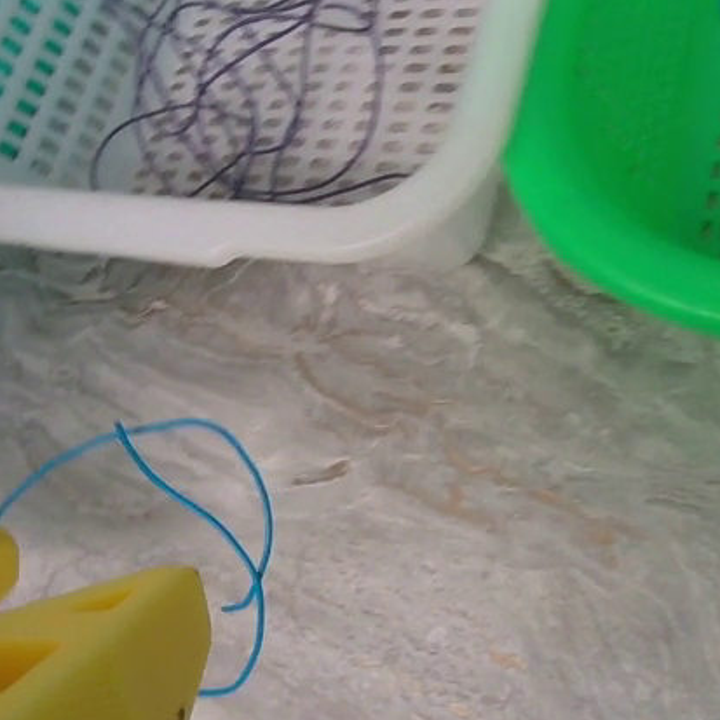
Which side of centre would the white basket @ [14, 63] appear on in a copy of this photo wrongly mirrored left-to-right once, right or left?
right
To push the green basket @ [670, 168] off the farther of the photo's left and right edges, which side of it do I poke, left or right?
right
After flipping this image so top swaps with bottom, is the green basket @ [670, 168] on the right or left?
right
